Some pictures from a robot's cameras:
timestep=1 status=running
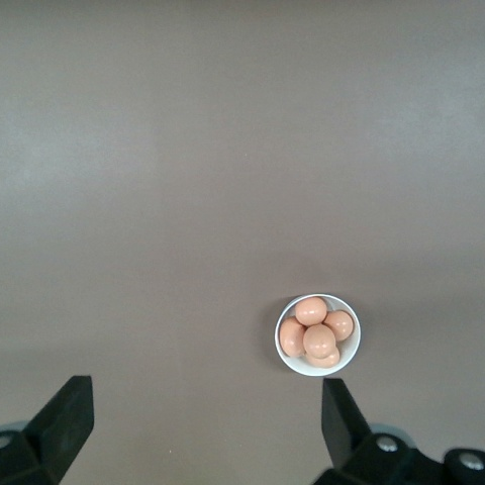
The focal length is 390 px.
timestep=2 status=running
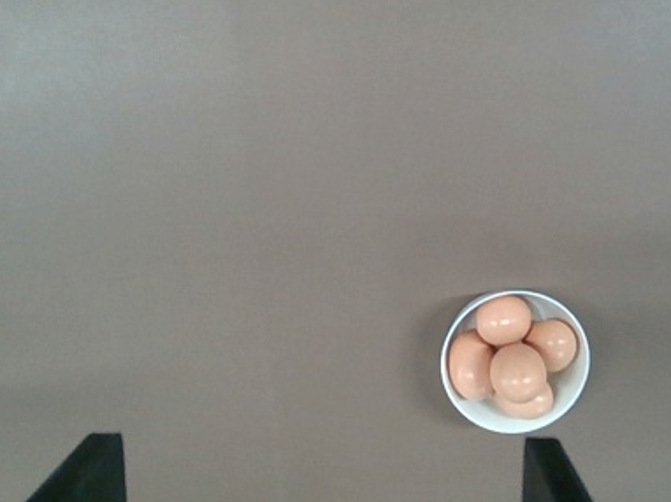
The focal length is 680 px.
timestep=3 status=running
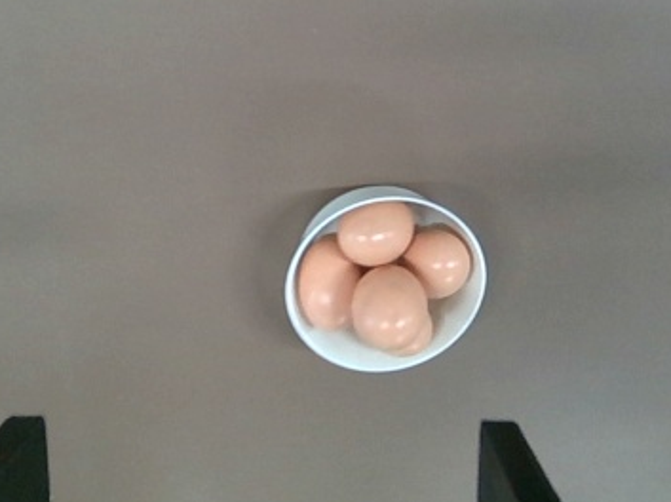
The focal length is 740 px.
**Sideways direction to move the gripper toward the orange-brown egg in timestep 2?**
Right.

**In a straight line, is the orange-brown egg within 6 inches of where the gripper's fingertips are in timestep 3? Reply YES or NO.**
NO.

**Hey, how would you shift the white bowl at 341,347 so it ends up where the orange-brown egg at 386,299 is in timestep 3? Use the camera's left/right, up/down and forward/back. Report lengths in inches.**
Right 0.9 inches / up 1.5 inches / back 1.8 inches.

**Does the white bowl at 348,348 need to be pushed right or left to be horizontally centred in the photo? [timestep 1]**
Left.

